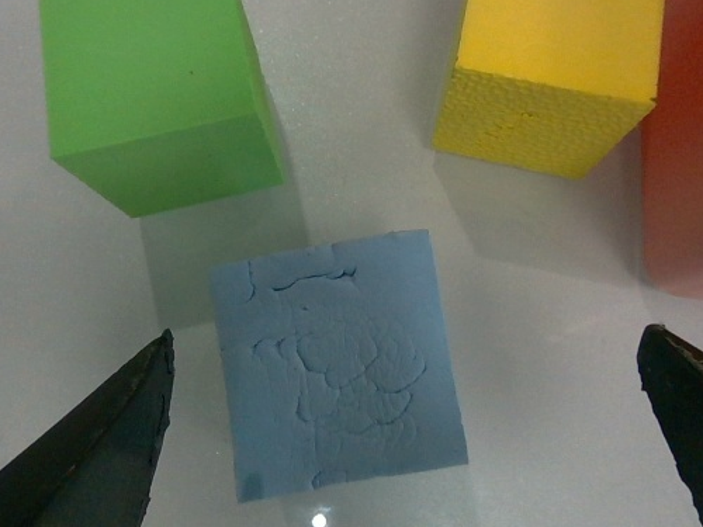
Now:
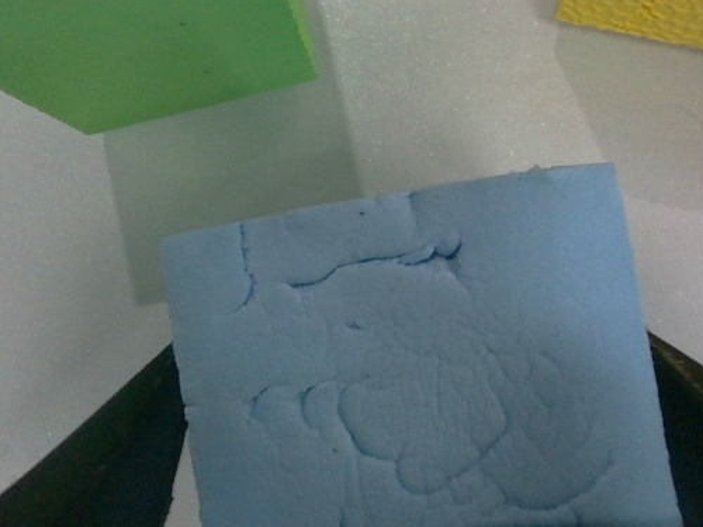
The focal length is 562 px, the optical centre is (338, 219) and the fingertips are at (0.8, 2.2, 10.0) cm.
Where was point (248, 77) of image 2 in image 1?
[241, 184]
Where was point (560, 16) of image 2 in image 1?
[434, 146]
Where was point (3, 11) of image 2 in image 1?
[118, 152]
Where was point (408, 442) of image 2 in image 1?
[330, 364]
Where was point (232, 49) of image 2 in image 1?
[234, 169]
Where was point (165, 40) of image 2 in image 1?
[197, 164]
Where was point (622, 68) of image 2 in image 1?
[473, 177]
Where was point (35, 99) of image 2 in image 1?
[112, 196]
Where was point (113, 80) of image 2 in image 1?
[160, 185]
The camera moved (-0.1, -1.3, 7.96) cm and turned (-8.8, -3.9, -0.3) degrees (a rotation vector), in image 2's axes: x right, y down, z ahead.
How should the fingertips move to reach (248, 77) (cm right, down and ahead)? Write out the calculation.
Same point in image 1: (241, 184)
Lens distortion: small
With the camera's turn undone = (241, 184) rotated by (8.8, 3.9, 0.3) degrees = (279, 96)
Disparity in x = 279 - 248 = 31 px
Pixels from centre = 279 - 338 = -59 px
Depth = (focal length × move right - pixels from centre × move ahead) / disparity = (562 × (-0.1) - (-59) × 7.96) / 31 = (-56.2 - (-469.64)) / 31 = 413.44 / 31 = 13.3 cm
Right of the camera = (x - centre x) × depth / focal length = (248 - 338) × 13.3 / 562 = -2.1 cm
Down from the camera = (y - centre y) × depth / focal length = (77 - 219) × 13.3 / 562 = -3.4 cm
Offset = (right, down, depth) - fingertips = (-2.1, -3.4, 13.3) - (0.8, 2.2, 10.0) = (-2.9, -5.6, 3.3) cm
Is that point where the fingertips would close? no
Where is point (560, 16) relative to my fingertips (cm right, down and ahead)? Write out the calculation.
Same point in image 1: (434, 146)
Lens distortion: small
With the camera's turn undone = (434, 146) rotated by (8.8, 3.9, 0.3) degrees = (478, 55)
Disparity in x = 478 - 560 = -82 px
Pixels from centre = 478 - 338 = 140 px
Depth = (focal length × move right - pixels from centre × move ahead) / disparity = (562 × (-0.1) - 140 × 7.96) / (-82) = (-56.2 - 1114.4) / (-82) = -1170.6 / (-82) = 14.3 cm
Right of the camera = (x - centre x) × depth / focal length = (560 - 338) × 14.3 / 562 = 5.6 cm
Down from the camera = (y - centre y) × depth / focal length = (16 - 219) × 14.3 / 562 = -5.2 cm
Offset = (right, down, depth) - fingertips = (5.6, -5.2, 14.3) - (0.8, 2.2, 10.0) = (4.8, -7.4, 4.3) cm
Is that point where the fingertips would close? no
